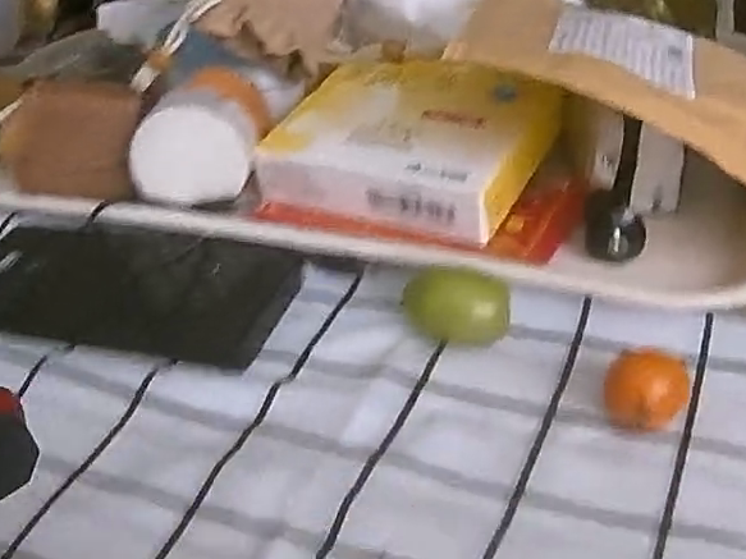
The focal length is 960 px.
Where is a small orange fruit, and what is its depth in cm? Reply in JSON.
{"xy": [646, 386], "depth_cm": 29.7}
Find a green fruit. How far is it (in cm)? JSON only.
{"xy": [457, 303], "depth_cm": 33.6}
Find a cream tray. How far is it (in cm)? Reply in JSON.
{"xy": [742, 275], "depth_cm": 34.8}
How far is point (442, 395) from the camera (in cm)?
32.8
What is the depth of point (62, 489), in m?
0.310
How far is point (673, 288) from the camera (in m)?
0.350
